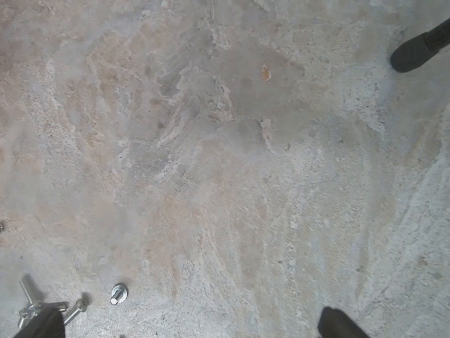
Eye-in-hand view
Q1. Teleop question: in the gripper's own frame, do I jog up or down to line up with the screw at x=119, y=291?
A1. Go down.

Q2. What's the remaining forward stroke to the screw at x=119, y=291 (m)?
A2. Approx. 0.101 meters.

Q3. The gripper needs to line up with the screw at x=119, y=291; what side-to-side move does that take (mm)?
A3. About 56 millimeters left.

